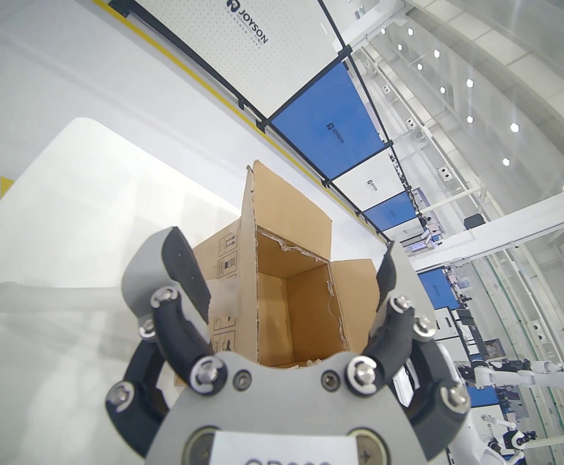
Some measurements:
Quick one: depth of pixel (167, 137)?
That's 54 in.
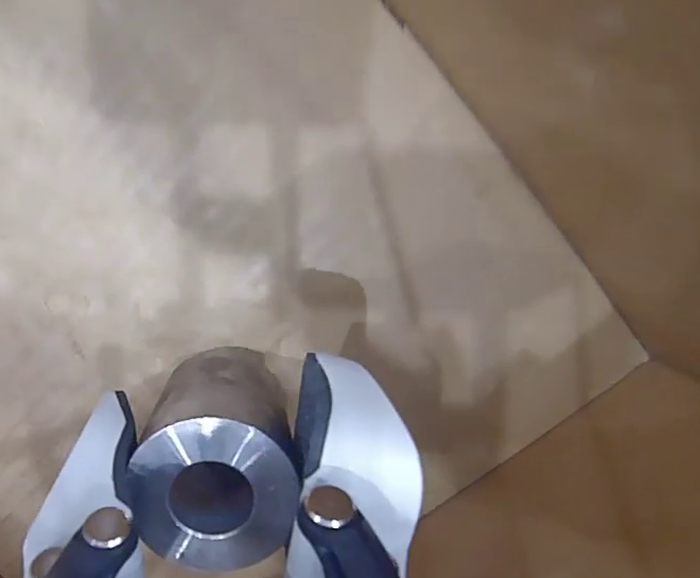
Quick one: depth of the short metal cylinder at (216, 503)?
That's 4 in.
